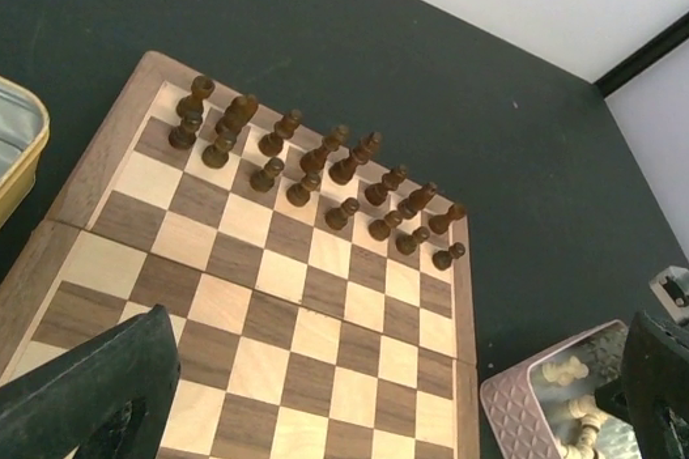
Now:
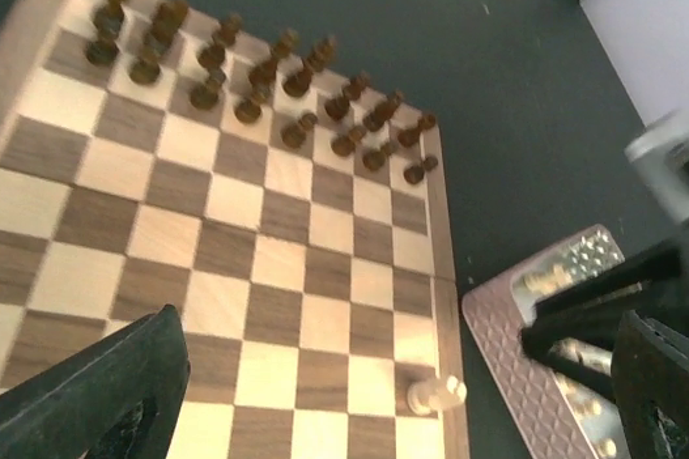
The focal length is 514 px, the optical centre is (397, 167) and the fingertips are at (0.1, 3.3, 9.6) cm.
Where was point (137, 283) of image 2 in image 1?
[194, 344]
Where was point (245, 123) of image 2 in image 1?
[295, 205]
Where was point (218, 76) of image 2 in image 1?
[277, 163]
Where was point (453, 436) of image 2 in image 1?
out of view
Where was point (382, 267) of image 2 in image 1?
[408, 346]
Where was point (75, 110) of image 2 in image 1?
[156, 187]
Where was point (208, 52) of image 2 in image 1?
[268, 140]
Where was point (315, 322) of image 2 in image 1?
[345, 394]
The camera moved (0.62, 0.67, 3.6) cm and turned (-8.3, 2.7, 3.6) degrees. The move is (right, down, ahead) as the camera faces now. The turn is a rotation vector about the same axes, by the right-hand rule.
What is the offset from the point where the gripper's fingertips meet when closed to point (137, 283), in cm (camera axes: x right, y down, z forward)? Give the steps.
Match in image 1: (194, 344)
Lens distortion: small
Corrected for the turn = (194, 344) rotated by (8.3, -2.7, -3.6) degrees = (183, 279)
Parallax in x = 183 - 137 = 46 px
Pixels from centre = 183 - 397 = -214 px
Depth = (focal length * move right - pixels from centre * move ahead) / parallax = (514 * 0.62 - (-214) * 3.6) / 46 = (318.68 - (-770.4)) / 46 = 1089.08 / 46 = 23.7 cm
Right of the camera = (x - centre x) * depth / focal length = (137 - 397) * 23.7 / 514 = -12.0 cm
Down from the camera = (y - centre y) * depth / focal length = (283 - 167) * 23.7 / 514 = 5.3 cm
Offset = (right, down, depth) - fingertips = (-12.0, 5.3, 23.7) - (0.1, 3.3, 9.6) = (-12.1, 2.0, 14.1) cm
Would closing now pinch that exact spot? no
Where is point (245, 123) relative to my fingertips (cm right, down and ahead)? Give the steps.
Match in image 1: (295, 205)
Lens distortion: small
Corrected for the turn = (295, 205) rotated by (8.3, -2.7, -3.6) degrees = (270, 138)
Parallax in x = 270 - 245 = 25 px
Pixels from centre = 270 - 397 = -127 px
Depth = (focal length * move right - pixels from centre * move ahead) / parallax = (514 * 0.62 - (-127) * 3.6) / 25 = (318.68 - (-457.2)) / 25 = 775.88 / 25 = 31.0 cm
Right of the camera = (x - centre x) * depth / focal length = (245 - 397) * 31.0 / 514 = -9.2 cm
Down from the camera = (y - centre y) * depth / focal length = (123 - 167) * 31.0 / 514 = -2.7 cm
Offset = (right, down, depth) - fingertips = (-9.2, -2.7, 31.0) - (0.1, 3.3, 9.6) = (-9.3, -6.0, 21.4) cm
Would closing now pinch that exact spot? no
